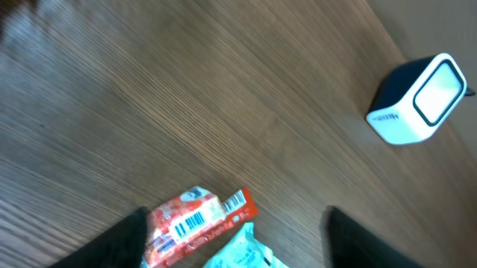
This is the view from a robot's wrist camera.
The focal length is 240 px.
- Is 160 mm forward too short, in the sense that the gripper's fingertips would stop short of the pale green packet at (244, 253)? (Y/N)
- N
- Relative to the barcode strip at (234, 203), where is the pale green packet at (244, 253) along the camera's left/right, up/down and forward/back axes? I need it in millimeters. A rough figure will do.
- 10 mm right, 49 mm down, 15 mm back
